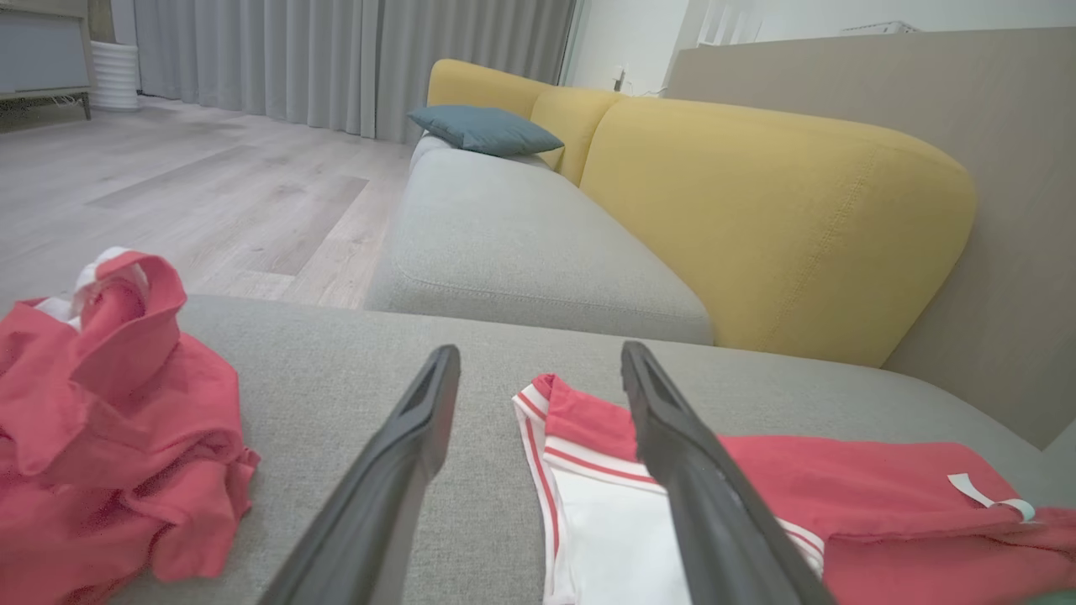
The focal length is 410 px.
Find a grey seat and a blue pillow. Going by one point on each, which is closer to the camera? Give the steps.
Grey seat: pixel (513, 243), depth: about 67.4 cm
Blue pillow: pixel (483, 128), depth: about 153.8 cm
Depths: 67.4 < 153.8
Answer: grey seat
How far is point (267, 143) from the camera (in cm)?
236.1
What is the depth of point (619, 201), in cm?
121.0
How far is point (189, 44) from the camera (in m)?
2.743
